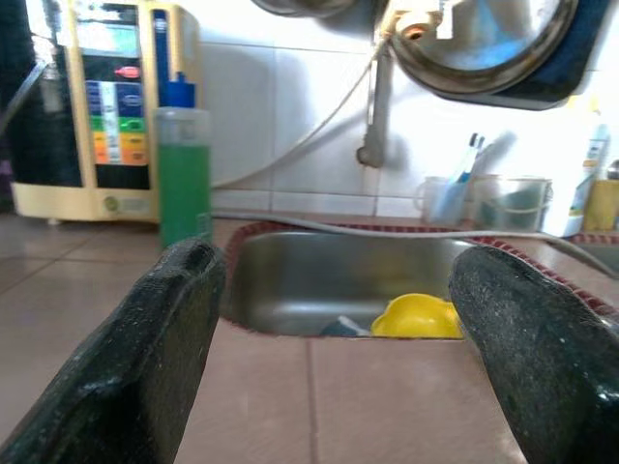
So is the spot at pixel [397, 345] further from the camera than 30 in, would you say? (Y/N)
Answer:
N
Please determine whether the spot at pixel [205, 179] is closer to the camera than the spot at pixel [443, 313]. (Y/N)
Answer:
Y
Let me check the distance from the spot at pixel [441, 131] to the spot at pixel [443, 313].
Answer:
12.7 in
Tell me how far into the scene the spot at pixel [105, 149] sits, measured from the camera.
Answer:
19.4 in
The spot at pixel [128, 175] and the spot at pixel [272, 427]: which of them is farther from the lens?
Answer:
The spot at pixel [128, 175]
distance camera the spot at pixel [441, 131]
Answer:
27.3 in
